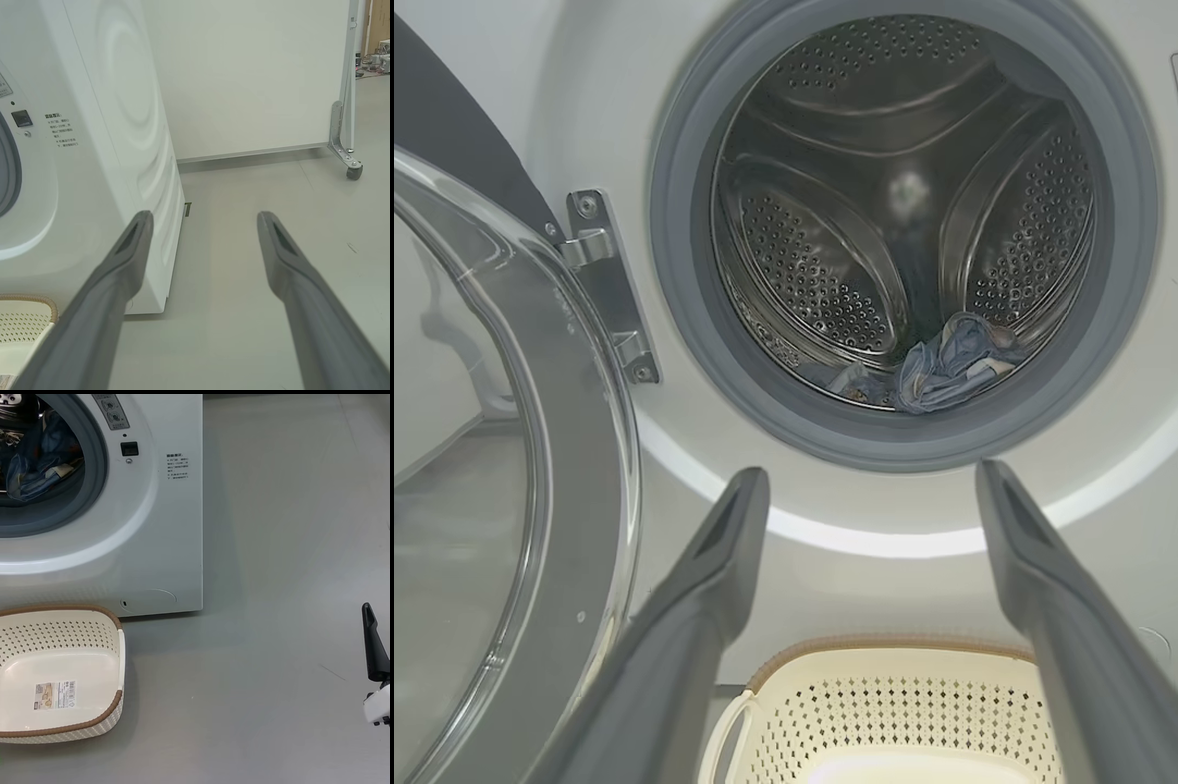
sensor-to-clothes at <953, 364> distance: 40 cm
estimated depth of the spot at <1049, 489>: 41 cm
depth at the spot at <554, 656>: 29 cm
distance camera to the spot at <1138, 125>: 29 cm
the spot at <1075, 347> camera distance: 36 cm
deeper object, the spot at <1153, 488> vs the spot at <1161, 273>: the spot at <1153, 488>
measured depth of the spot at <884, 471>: 44 cm
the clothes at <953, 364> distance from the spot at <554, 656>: 32 cm
